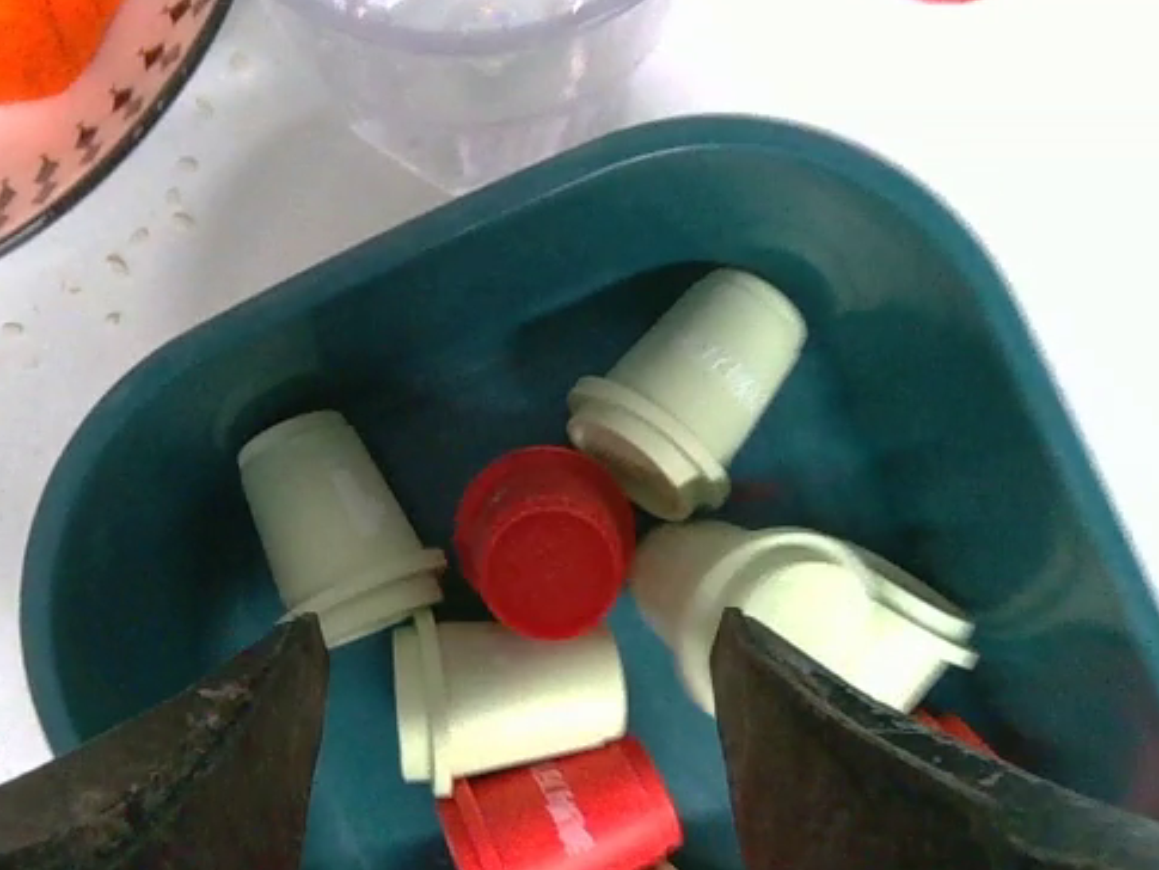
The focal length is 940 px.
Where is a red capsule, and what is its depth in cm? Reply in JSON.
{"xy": [541, 536], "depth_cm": 16.0}
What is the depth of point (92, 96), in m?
0.192
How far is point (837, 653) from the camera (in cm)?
16.2
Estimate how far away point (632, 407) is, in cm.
16.7
